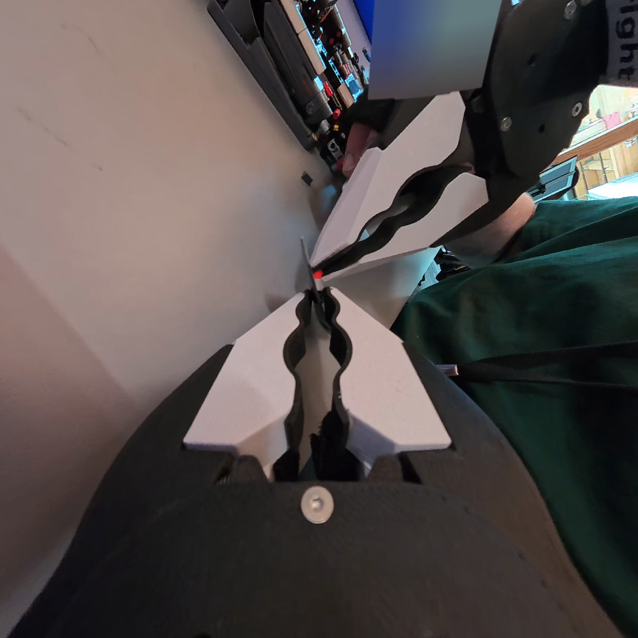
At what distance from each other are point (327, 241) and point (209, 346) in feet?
0.258

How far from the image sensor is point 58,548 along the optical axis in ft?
0.242

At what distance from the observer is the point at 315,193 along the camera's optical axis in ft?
0.734

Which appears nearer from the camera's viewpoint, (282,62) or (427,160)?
(427,160)

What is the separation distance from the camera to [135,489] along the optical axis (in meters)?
0.055

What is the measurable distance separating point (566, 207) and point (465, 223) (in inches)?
11.02

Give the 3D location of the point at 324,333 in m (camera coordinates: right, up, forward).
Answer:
(0.004, -0.010, 0.188)

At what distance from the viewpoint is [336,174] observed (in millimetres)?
264

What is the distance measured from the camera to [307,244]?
0.197 meters

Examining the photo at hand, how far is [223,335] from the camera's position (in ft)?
0.420

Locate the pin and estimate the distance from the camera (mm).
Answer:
(317, 274), 149 mm

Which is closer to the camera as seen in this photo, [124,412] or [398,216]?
[124,412]

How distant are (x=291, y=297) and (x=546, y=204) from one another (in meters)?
0.383

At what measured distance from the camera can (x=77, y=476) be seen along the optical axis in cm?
8.0

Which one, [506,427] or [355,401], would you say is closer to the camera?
[355,401]

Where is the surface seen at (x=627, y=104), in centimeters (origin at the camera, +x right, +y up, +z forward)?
(512.2, 356.6, 444.3)

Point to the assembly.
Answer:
[306,257]

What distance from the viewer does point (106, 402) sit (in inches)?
3.52

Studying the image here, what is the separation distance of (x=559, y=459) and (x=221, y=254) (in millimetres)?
224
